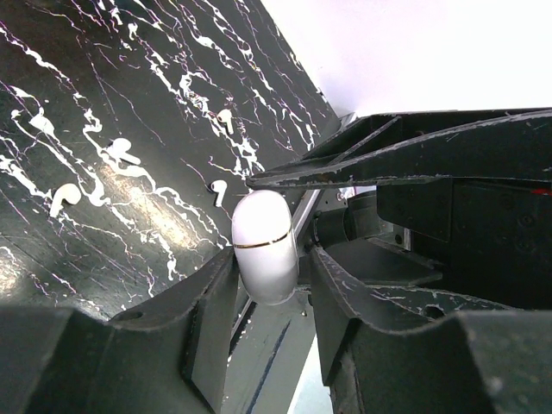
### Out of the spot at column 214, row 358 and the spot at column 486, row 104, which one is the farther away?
The spot at column 486, row 104

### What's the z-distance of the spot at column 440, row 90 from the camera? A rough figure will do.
63cm

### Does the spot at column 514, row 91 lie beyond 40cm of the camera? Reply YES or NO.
YES

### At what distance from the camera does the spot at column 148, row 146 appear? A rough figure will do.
36cm

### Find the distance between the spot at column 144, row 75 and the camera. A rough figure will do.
37cm

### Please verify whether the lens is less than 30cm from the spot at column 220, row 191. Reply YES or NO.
NO

